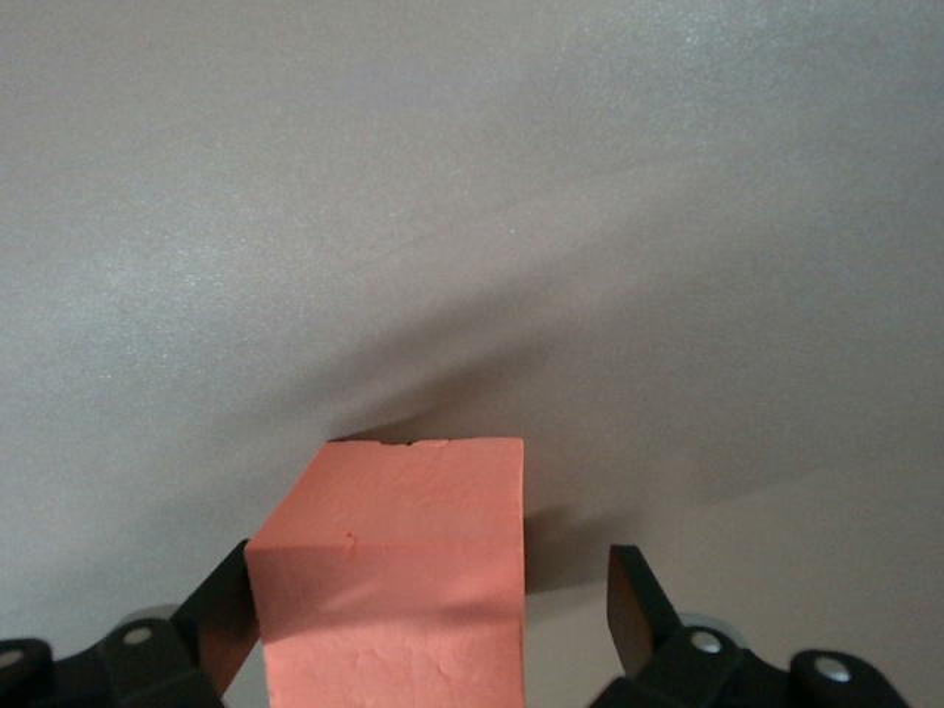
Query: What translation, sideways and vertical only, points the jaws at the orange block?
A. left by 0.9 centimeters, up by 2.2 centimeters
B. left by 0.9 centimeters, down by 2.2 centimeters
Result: A
